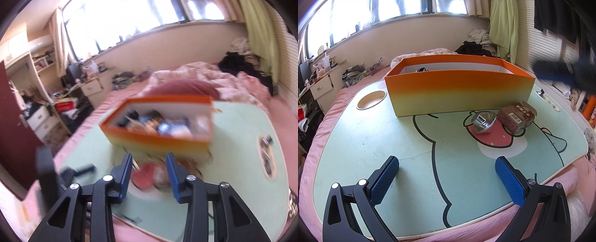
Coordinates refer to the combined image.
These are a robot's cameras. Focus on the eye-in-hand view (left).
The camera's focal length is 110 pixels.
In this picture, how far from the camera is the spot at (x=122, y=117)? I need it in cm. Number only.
36.0
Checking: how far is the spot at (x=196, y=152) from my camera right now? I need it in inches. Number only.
8.0
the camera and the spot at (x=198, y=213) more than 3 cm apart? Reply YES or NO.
YES.
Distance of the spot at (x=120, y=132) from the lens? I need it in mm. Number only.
271
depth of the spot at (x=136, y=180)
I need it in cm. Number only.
22.5
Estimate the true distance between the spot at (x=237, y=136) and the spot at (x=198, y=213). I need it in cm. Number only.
26.0
